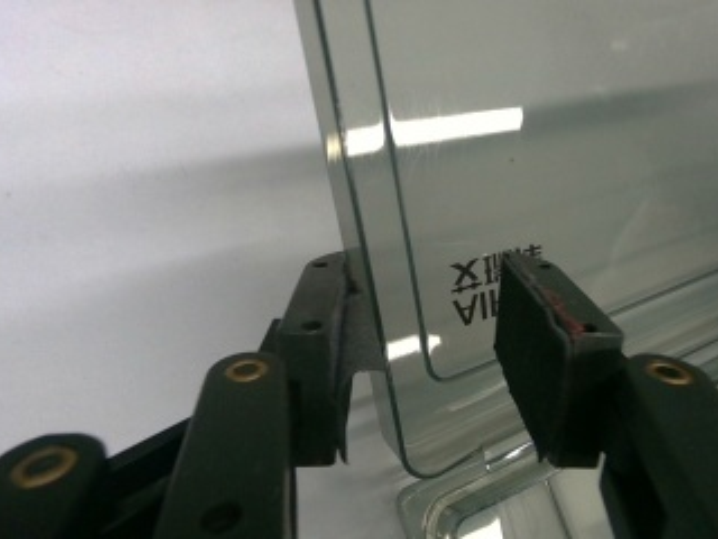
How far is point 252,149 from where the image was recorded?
0.487ft

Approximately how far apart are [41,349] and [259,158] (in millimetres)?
76

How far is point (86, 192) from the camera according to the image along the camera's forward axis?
13.3 cm

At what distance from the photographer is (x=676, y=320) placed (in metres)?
0.17

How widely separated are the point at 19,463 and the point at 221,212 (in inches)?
3.70

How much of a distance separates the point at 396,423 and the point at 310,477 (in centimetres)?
2.8

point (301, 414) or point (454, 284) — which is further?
point (454, 284)

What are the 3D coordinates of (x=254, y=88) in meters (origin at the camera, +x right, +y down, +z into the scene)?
(-0.033, -0.057, 0.154)

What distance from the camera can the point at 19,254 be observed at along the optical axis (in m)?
0.12

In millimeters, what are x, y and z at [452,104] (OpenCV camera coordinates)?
(32, -57, 166)

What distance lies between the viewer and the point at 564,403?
7.2 centimetres

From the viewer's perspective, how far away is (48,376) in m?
0.12

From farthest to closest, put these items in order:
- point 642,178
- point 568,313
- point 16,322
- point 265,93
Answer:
point 642,178, point 265,93, point 16,322, point 568,313

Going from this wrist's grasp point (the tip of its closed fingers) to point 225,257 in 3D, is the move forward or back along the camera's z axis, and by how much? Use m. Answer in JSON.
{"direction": "forward", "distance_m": 0.025}

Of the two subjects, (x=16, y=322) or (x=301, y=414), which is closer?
(x=301, y=414)

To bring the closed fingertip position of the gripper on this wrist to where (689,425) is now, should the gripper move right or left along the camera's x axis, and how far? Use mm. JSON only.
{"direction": "right", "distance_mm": 25}

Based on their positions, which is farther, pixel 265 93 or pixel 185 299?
pixel 265 93

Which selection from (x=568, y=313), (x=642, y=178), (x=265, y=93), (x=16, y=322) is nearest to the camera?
(x=568, y=313)

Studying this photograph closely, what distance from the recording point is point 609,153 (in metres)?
0.18

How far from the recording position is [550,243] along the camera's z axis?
164 millimetres

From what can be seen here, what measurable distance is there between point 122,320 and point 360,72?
0.340ft

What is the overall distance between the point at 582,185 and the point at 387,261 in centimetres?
8.9

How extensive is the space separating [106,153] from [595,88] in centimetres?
17.7

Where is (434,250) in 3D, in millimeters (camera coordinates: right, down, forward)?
(22, -6, 143)

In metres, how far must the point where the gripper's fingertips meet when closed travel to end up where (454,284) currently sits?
0.03

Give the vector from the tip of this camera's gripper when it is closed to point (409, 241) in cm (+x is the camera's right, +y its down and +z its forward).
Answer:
(0.0, -1.6, 2.7)

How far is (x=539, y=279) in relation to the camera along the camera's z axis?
8.5cm
